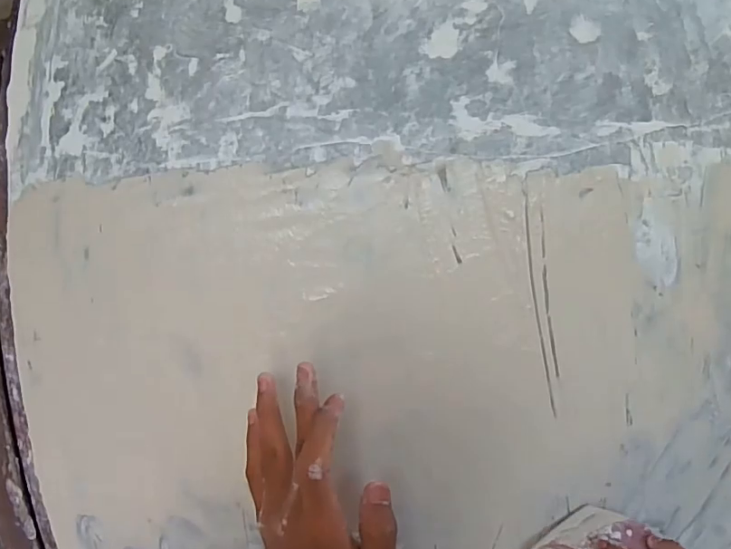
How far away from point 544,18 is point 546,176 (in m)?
0.126

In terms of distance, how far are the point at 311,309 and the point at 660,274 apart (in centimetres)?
26.5

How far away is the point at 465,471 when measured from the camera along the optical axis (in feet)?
1.276

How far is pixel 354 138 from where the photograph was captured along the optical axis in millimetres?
379

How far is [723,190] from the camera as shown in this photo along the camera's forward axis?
15.12 inches

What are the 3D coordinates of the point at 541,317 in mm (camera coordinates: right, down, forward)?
(126, 31, 386)

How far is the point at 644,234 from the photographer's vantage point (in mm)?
385

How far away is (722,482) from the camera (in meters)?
0.390

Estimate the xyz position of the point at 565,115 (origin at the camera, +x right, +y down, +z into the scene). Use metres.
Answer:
(0.144, -0.120, 0.380)

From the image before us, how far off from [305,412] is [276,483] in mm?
51

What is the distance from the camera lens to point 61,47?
0.366 metres

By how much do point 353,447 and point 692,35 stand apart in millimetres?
434

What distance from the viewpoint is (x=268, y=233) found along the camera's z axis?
380 millimetres

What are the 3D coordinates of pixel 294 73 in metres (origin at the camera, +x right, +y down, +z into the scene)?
(-0.053, -0.143, 0.375)

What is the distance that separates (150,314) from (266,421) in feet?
0.398

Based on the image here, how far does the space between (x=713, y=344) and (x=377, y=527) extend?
0.305 metres

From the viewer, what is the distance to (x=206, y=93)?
1.228 feet

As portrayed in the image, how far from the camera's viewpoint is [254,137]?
1.239ft
